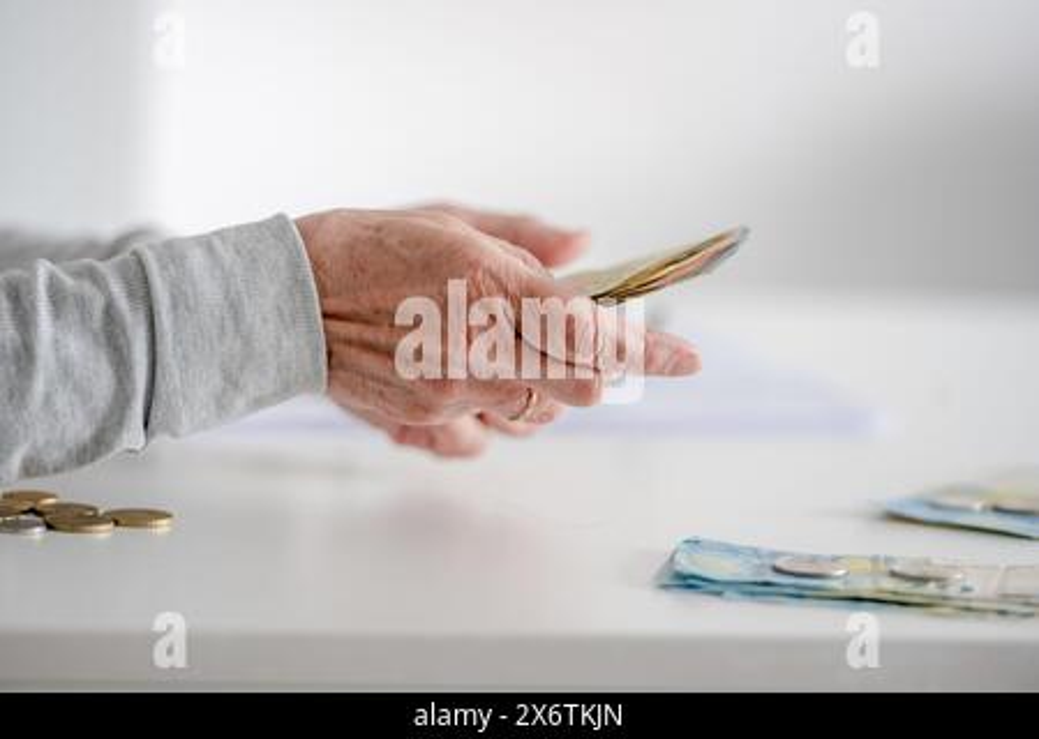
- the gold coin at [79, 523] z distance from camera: 0.84m
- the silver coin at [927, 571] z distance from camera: 0.78m
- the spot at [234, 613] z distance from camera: 0.73m
